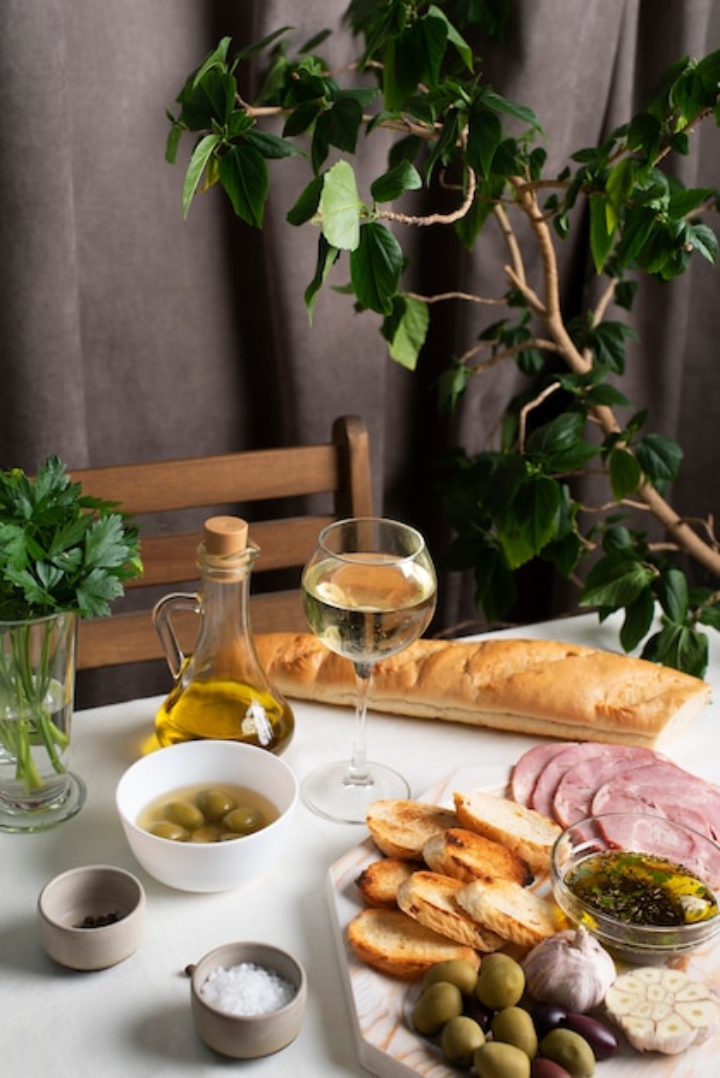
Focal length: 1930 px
From the viewpoint of this photo, the baguette loaf is 1.4 meters away.
From the look of it, the wine glass is 1.3 meters from the camera.
Looking through the camera, the slice of toasted bread at <402, 944> is about 1.2 meters away.
The distance from the camera to the olive oil bottle is 1.3 meters.
Subtracting the depth of the white ceramic bowl at <214, 774> from that of the surface at <202, 231> gives 0.6 meters.
The distance between the lens and the surface at <557, 47> is 1.9 meters.
The camera sees the surface at <343, 472> at a depth of 1.7 meters.
The depth of the surface at <50, 286> is 1.8 meters.
